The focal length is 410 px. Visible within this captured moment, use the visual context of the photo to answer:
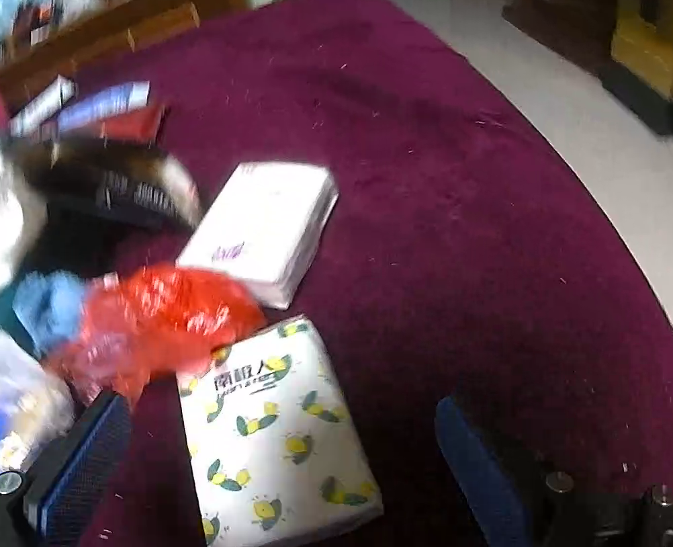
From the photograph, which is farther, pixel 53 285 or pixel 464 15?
pixel 464 15

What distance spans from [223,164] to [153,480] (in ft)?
0.692

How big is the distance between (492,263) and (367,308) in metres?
0.061

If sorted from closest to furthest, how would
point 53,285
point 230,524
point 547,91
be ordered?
point 230,524 → point 53,285 → point 547,91

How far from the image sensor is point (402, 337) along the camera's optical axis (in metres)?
0.163

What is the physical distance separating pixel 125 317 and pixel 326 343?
0.260ft

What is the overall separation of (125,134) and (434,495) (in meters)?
0.354

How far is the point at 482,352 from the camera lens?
0.152 meters

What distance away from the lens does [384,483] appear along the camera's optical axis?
0.417 feet

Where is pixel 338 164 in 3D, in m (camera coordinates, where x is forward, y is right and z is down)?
(0.249, 0.002, -0.067)

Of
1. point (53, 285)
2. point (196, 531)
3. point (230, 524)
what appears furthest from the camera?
point (53, 285)

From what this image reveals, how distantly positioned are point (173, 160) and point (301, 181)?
0.068 meters

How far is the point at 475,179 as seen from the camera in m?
0.215

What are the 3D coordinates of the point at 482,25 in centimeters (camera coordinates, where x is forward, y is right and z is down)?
(236.6, 106.4, -169.9)

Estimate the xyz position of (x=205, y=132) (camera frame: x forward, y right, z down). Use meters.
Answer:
(0.315, -0.105, -0.118)

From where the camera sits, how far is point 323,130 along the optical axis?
0.279 metres

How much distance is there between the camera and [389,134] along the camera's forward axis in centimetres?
25.9

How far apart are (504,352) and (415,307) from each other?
0.042 m

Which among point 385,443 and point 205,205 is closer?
point 385,443

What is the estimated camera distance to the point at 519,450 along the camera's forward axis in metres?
0.079

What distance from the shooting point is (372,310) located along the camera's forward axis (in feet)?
0.570

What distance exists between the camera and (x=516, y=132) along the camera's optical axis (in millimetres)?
235

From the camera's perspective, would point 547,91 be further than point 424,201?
Yes
